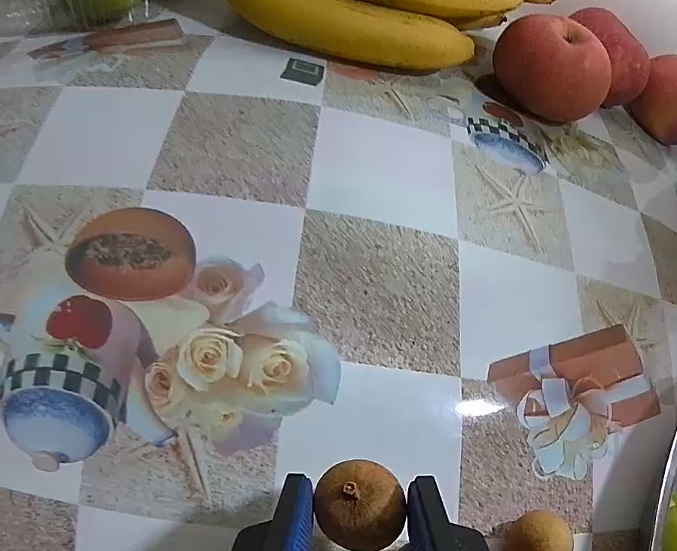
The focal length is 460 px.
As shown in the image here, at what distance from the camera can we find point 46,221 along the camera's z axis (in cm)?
16.3

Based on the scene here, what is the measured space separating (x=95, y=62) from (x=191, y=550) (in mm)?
237

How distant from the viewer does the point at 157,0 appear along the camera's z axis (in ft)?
0.814

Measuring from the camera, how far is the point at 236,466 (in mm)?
138

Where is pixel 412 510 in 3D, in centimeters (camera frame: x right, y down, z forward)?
(1.8, 5.7, 10.2)

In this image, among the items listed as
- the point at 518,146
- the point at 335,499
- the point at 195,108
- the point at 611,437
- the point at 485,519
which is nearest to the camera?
the point at 335,499

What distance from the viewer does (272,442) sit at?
14.4 cm

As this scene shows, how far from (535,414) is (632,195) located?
0.176 m

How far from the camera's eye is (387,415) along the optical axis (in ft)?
0.511

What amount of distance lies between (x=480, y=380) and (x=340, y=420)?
5.8 cm

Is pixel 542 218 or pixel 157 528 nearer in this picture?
pixel 157 528

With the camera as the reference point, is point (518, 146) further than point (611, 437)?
Yes

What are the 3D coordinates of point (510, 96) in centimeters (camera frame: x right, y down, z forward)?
(10.6, -11.8, 26.7)

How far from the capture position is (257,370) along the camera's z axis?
0.504 feet

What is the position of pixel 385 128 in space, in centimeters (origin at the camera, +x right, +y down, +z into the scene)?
(2.2, -7.2, 21.8)

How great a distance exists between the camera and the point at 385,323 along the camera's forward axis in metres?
0.172

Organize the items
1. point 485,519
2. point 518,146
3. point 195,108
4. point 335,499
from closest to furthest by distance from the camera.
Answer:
point 335,499 < point 485,519 < point 195,108 < point 518,146

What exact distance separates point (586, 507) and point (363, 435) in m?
0.103

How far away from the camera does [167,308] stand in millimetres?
157

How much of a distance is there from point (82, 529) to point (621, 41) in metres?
0.403

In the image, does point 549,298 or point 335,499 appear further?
point 549,298

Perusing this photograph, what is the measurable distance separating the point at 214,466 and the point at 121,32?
24.4cm

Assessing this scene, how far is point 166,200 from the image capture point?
0.176 m
